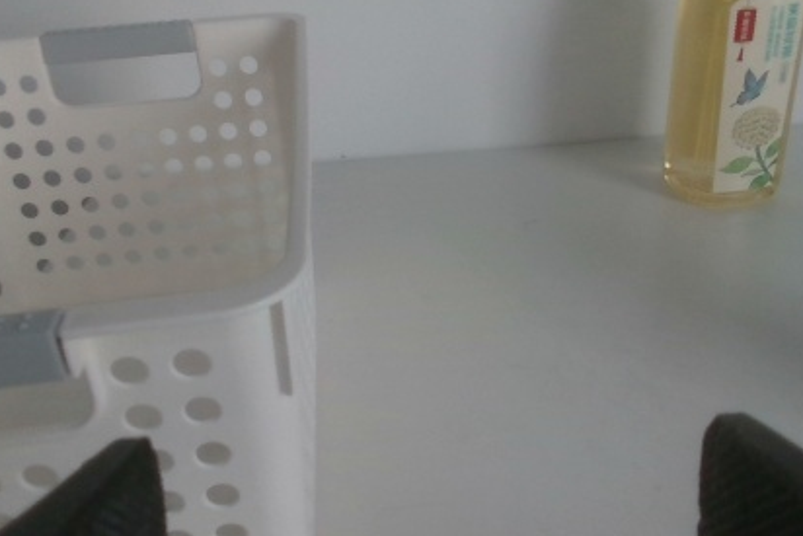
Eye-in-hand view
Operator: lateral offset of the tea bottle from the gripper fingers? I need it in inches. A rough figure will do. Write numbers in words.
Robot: seven inches right
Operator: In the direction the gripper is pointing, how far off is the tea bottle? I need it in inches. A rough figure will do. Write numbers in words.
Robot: fifteen inches
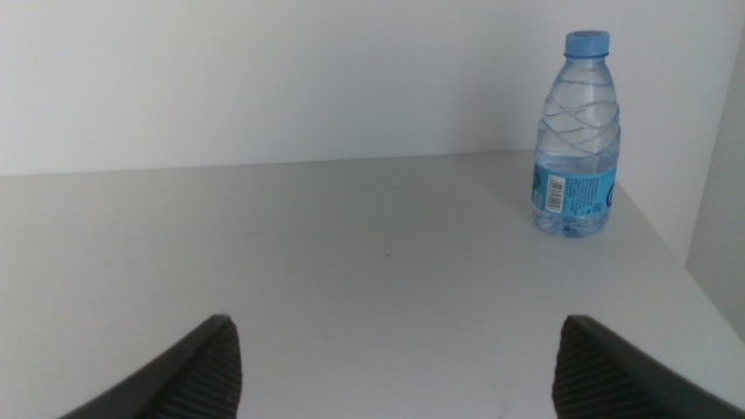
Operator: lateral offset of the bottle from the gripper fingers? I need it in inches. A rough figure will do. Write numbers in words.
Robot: six inches right
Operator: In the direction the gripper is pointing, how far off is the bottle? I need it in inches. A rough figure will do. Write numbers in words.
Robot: twelve inches
